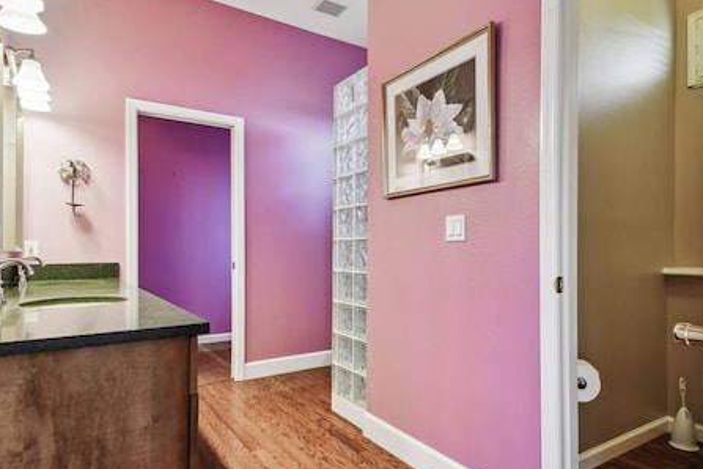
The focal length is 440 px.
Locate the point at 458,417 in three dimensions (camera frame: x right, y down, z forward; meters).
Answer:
(0.46, 0.78, 1.84)

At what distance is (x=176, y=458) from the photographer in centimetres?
109

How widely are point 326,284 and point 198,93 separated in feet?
6.12

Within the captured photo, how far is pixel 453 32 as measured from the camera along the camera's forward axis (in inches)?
75.2

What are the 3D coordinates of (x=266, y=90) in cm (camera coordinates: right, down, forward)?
(-70, -120, 379)

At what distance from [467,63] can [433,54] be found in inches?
10.2

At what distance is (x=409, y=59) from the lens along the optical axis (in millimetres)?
2184

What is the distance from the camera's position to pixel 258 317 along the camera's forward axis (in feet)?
12.1

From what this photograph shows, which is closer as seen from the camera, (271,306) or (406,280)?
(406,280)

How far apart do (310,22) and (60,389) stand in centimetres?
361

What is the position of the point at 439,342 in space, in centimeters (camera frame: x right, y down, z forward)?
(40, 48, 196)

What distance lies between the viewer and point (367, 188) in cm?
266

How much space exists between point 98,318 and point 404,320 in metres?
1.38

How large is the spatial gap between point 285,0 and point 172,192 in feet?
7.80

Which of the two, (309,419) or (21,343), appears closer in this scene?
(21,343)

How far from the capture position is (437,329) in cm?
198

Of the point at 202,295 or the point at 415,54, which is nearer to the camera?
the point at 415,54

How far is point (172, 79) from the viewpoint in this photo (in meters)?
3.38

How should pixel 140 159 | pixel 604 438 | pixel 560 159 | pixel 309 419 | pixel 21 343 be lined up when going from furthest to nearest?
pixel 140 159 > pixel 309 419 > pixel 604 438 > pixel 560 159 > pixel 21 343

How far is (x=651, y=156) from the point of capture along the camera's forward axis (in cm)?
230

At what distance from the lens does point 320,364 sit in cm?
396

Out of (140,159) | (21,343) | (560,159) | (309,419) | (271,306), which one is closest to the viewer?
(21,343)

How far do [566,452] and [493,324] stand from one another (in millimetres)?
488
